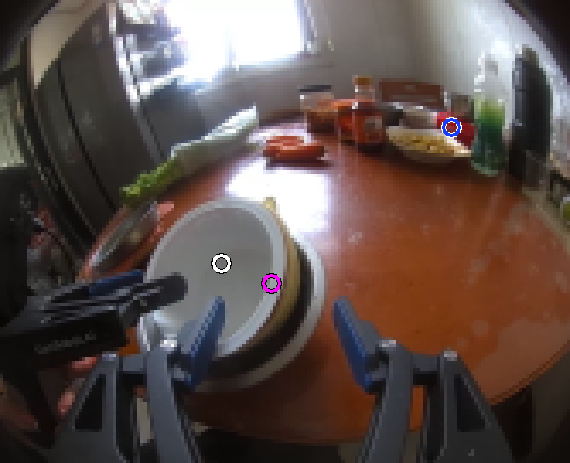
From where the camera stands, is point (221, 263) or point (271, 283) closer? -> Point (271, 283).
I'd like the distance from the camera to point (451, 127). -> 0.318 m.
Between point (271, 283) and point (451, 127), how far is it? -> 0.508 m.
